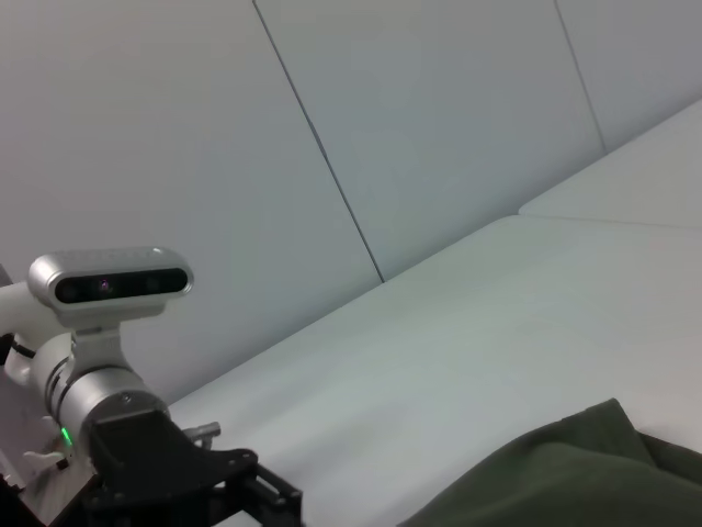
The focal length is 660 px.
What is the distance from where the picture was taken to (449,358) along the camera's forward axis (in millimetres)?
596

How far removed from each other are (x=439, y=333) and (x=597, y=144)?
477 mm

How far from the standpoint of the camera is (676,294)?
52.4 cm

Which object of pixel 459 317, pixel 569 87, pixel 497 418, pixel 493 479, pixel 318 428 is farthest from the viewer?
pixel 569 87

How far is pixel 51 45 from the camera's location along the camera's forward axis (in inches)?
28.76

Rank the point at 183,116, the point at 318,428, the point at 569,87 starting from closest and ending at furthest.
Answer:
1. the point at 318,428
2. the point at 183,116
3. the point at 569,87

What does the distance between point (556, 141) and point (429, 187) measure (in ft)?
0.663

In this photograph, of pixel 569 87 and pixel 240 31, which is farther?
pixel 569 87

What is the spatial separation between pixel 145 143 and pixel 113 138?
0.035 metres

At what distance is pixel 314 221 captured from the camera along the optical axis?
0.866m

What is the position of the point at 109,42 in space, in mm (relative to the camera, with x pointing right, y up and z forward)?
(-277, 251, 749)

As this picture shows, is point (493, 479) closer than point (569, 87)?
Yes

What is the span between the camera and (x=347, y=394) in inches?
24.57

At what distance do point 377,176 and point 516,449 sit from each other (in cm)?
54.4

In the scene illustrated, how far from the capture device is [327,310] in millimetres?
892

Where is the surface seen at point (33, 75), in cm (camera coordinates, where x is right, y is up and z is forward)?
(-35.2, 20.9, 73.0)

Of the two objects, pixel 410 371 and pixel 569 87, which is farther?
pixel 569 87

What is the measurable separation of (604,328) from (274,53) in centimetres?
51.2

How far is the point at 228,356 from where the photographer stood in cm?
86.3

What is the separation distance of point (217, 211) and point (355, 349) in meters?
0.257

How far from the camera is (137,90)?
768mm

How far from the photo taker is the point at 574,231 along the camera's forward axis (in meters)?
0.749

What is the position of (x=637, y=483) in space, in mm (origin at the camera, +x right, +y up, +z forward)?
(135, -104, 324)
